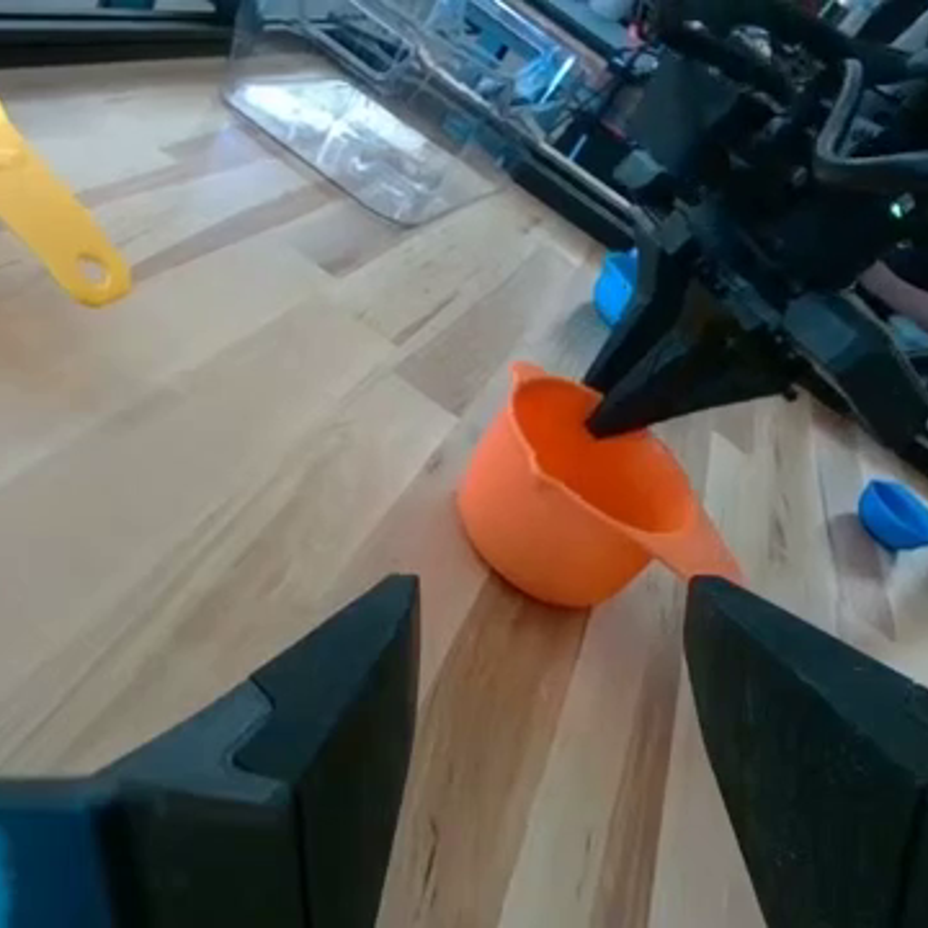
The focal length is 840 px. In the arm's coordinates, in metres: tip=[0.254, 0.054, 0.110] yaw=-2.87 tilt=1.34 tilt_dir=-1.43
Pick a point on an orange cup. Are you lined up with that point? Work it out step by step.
Orange cup: at (576, 501)
Where the gripper would land if lowered straight down: below the picture
Error right in the picture ≈ 0.061 m
Error up in the picture ≈ 0.146 m
Picture right, in the arm's axes = (cos(yaw), sin(yaw)) = (cos(-2.87), sin(-2.87)) = (-0.963, -0.268)
Picture up, in the arm's axes = (-sin(yaw), cos(yaw)) = (0.268, -0.963)
Move = error right × picture right + error up × picture up = 0.061 × (-0.963, -0.268) + 0.146 × (0.268, -0.963) = (-0.020, -0.157) m
New position = tip + move = (0.254, 0.054) + (-0.020, -0.157) = (0.234, -0.103) m
Distance to move = √((-0.020)² + (-0.157)²) = 0.158 m
Lined up (within 0.02 m)? 0.158 ≥ 0.02, so no
